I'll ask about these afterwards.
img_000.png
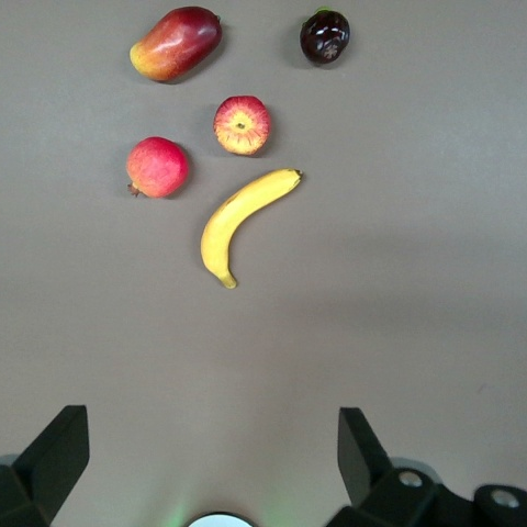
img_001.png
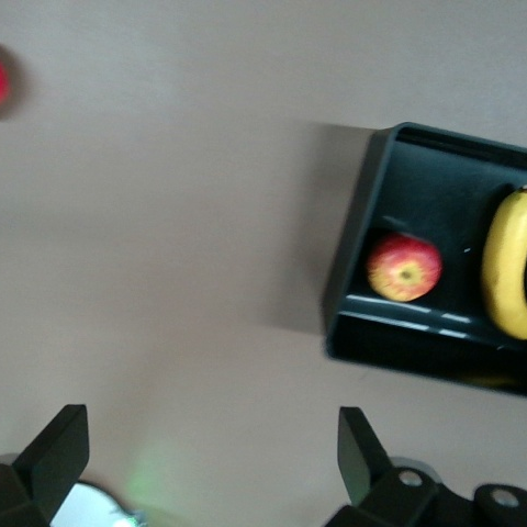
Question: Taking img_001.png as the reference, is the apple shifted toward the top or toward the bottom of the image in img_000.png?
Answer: toward the top

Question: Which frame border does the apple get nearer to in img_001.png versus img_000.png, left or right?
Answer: right

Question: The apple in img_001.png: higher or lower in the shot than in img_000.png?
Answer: lower

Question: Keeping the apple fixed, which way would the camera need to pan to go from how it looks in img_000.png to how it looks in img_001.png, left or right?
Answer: left

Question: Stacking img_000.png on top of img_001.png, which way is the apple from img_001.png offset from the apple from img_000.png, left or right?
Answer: right

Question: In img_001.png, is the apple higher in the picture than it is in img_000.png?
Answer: no

